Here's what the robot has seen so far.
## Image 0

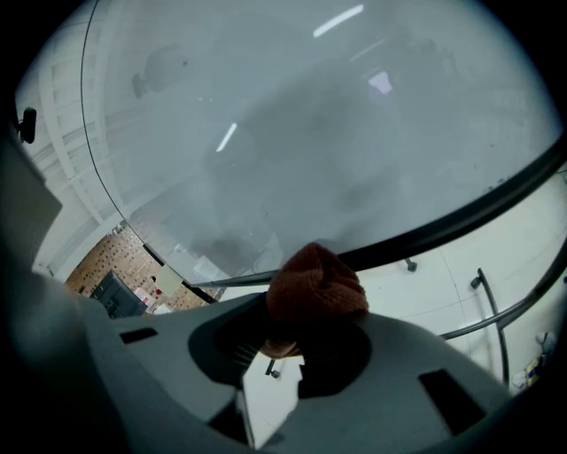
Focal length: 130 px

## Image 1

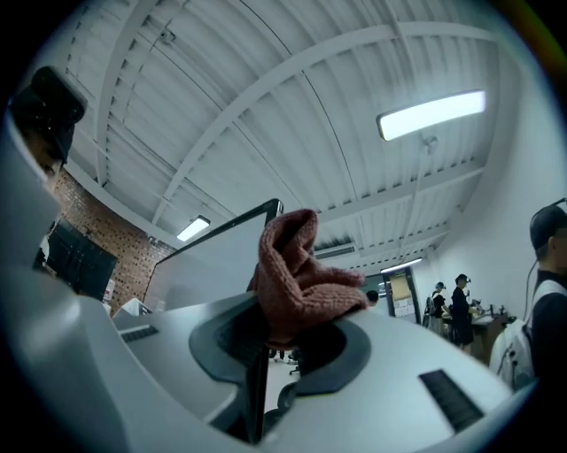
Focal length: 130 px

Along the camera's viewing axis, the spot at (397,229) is 2094 millimeters out.
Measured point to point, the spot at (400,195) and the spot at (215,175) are 2261 millimeters apart.
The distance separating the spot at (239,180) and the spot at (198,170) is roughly 531 millimeters.
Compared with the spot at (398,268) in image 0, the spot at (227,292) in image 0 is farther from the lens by 1542 millimeters.
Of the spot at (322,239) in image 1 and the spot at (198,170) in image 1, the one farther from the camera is the spot at (322,239) in image 1.
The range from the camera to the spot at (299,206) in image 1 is 1825 millimeters.
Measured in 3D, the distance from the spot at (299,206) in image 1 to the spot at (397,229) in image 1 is 2022 millimeters.
